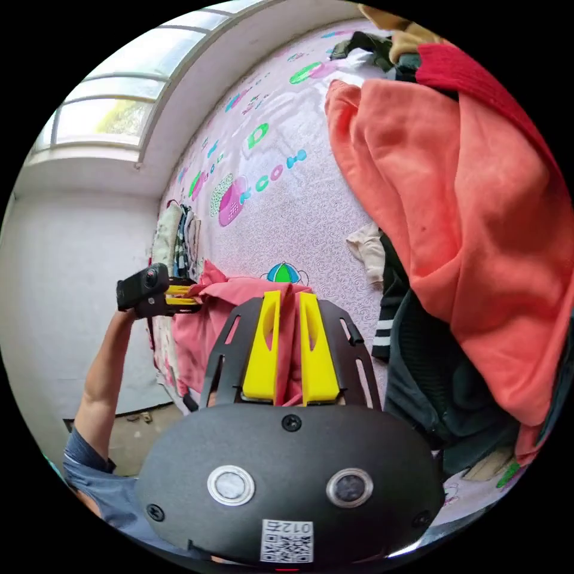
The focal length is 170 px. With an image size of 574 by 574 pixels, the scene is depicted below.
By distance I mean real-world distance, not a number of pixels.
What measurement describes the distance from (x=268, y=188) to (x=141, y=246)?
230.4 cm

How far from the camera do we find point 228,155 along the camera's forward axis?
1.770 ft

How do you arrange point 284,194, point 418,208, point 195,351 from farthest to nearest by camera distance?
point 195,351 → point 284,194 → point 418,208

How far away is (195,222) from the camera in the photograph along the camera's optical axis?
632 millimetres

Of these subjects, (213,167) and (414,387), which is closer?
(414,387)

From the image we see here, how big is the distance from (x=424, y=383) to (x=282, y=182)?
0.46 meters

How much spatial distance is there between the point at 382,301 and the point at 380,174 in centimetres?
18.3

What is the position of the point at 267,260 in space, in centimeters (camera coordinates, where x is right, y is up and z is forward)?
(-4.6, 7.2, 37.9)

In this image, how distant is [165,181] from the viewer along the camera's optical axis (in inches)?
62.66

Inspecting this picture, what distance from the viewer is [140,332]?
1538mm

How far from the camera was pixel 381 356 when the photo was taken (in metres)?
0.21

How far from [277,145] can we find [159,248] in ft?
2.17

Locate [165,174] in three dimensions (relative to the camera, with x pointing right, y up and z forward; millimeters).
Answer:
(-1567, 1492, 1488)

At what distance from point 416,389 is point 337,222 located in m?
0.28

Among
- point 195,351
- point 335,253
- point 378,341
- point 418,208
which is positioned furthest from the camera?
point 195,351

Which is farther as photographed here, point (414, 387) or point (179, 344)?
point (179, 344)

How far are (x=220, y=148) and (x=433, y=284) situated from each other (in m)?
0.97

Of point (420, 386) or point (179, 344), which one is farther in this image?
point (179, 344)

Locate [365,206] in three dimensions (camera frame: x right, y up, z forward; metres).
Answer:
(0.119, 0.131, 0.223)

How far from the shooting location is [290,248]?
338mm

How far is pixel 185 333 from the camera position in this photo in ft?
1.67

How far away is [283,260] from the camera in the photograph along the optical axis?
350 millimetres

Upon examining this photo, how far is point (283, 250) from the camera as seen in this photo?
34.9cm
